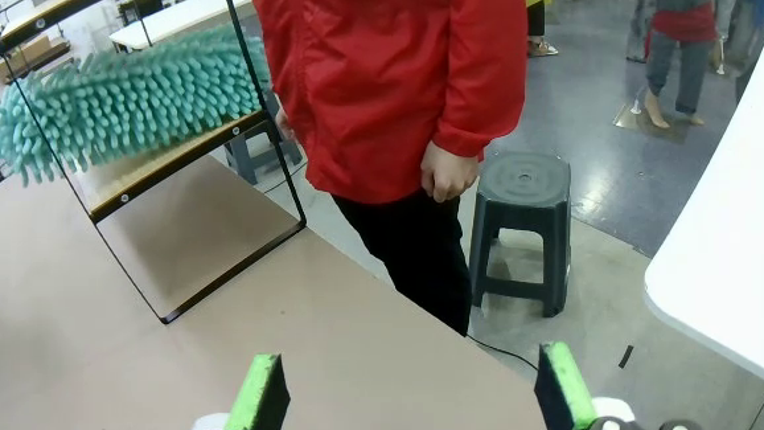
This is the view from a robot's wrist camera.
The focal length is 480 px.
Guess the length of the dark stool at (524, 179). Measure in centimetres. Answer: 44.2 centimetres
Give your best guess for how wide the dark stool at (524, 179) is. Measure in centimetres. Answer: 28.4 centimetres
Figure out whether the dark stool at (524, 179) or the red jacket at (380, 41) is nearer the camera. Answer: the red jacket
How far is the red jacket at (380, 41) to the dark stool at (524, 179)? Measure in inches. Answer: 33.6 inches
